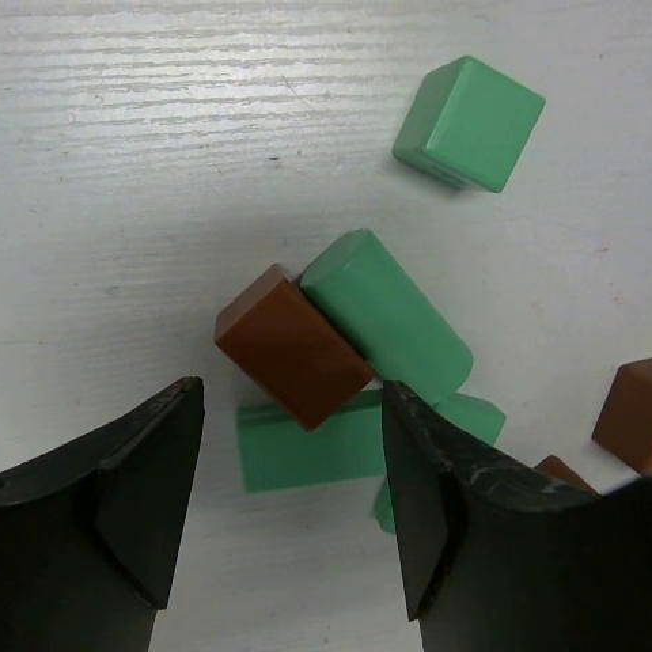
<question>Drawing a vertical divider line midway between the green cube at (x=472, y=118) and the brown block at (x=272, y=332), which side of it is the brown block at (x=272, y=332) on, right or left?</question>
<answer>Left</answer>
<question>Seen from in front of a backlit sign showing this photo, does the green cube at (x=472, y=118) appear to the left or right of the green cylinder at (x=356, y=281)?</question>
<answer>Right</answer>
